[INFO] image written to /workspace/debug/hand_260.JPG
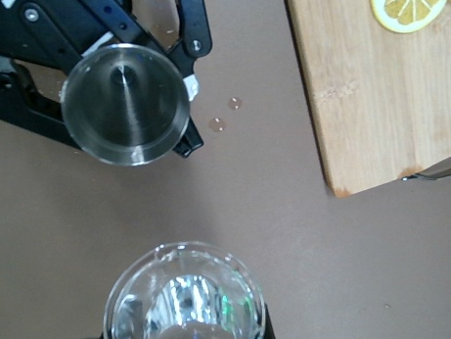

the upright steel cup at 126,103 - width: 4.6 centimeters.
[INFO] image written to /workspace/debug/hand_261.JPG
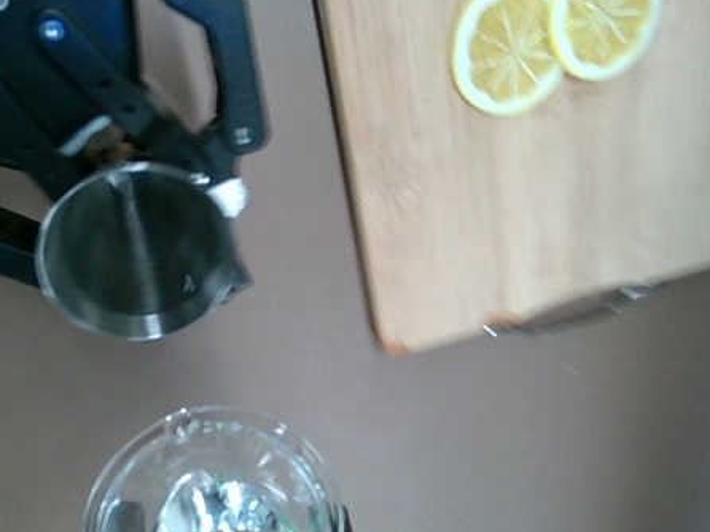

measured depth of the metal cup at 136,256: 17.3 centimeters.
